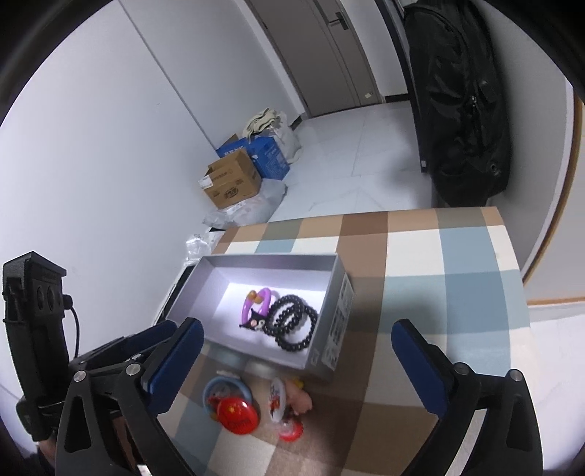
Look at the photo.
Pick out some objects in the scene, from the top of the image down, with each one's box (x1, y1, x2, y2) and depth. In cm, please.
1. white plastic bag: [259, 112, 301, 164]; 143.2 cm
2. blue box: [216, 136, 290, 180]; 122.1 cm
3. brown cardboard box: [199, 149, 261, 209]; 104.6 cm
4. white plastic bag: [203, 179, 286, 230]; 108.7 cm
5. white plastic bag: [186, 231, 224, 265]; 104.1 cm
6. gray cardboard box: [167, 254, 354, 381]; 28.4 cm
7. purple hair tie: [241, 287, 272, 325]; 25.7 cm
8. black beaded bracelet: [263, 294, 318, 352]; 23.0 cm
9. blue hair tie: [202, 375, 253, 419]; 19.1 cm
10. red round charm: [217, 397, 259, 435]; 16.4 cm

